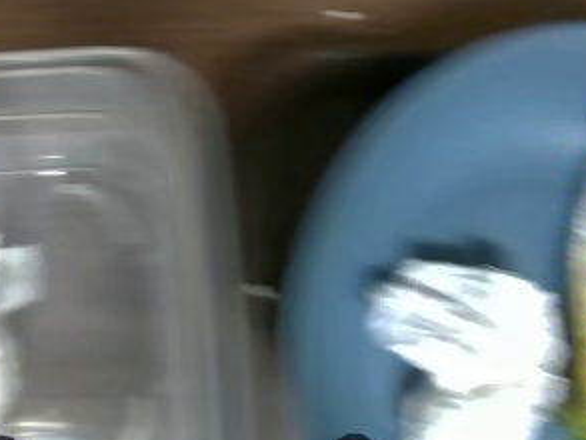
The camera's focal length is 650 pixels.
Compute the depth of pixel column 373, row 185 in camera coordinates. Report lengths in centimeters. 22.6
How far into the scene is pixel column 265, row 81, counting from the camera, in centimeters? 24.9
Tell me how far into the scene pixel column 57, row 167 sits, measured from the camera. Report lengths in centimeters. 22.5
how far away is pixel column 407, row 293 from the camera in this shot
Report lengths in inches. 9.5
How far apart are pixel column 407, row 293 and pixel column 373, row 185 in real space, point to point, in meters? 0.043
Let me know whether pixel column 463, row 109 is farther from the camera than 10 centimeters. Yes.
